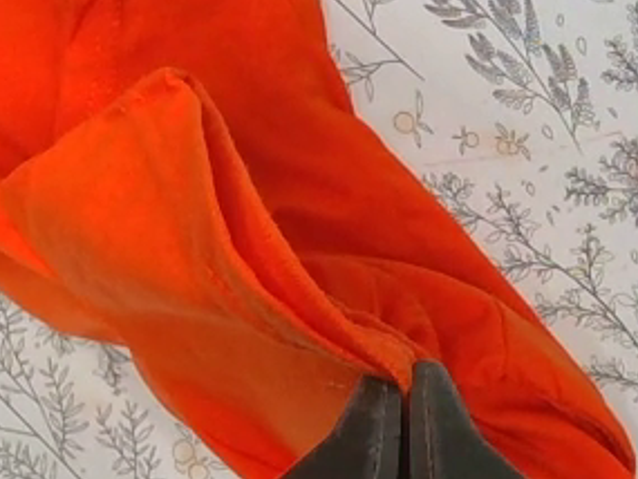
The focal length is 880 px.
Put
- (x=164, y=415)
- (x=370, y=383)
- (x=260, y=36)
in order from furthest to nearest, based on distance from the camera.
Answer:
1. (x=164, y=415)
2. (x=260, y=36)
3. (x=370, y=383)

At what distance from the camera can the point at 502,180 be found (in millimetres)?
348

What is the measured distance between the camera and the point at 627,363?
0.344 meters

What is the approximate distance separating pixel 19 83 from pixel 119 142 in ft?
0.581

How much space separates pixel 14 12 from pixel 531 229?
22.0cm

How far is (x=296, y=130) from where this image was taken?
338mm

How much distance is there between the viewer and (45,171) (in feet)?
0.709

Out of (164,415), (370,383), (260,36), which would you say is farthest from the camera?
(164,415)

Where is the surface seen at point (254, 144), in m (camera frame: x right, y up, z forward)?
(-0.024, 0.036, 0.338)

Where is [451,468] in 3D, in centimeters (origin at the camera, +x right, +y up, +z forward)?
(1.4, -2.5, 9.5)

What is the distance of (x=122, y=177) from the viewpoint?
20.0cm

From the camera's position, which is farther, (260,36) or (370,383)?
(260,36)

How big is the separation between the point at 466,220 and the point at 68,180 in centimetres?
18.1

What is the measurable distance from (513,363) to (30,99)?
21.2 centimetres

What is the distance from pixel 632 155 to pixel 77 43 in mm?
218

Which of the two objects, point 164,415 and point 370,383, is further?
point 164,415

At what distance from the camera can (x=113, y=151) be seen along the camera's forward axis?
20.3 cm

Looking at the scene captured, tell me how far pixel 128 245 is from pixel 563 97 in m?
0.211

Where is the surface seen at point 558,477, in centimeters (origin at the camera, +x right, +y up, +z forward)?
(8.7, -8.7, 31.0)

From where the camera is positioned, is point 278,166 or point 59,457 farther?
point 59,457

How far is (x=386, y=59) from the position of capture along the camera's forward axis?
0.351 metres

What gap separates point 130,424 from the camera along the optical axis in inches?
14.33

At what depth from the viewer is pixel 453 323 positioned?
1.043ft
